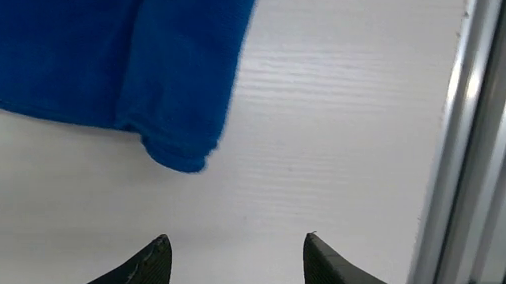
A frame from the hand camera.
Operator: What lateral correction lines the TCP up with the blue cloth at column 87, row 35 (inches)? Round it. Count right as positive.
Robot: -3
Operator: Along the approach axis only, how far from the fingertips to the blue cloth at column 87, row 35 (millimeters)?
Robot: 114
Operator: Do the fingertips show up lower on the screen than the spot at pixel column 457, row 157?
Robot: yes
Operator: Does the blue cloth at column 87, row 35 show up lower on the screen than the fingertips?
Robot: no
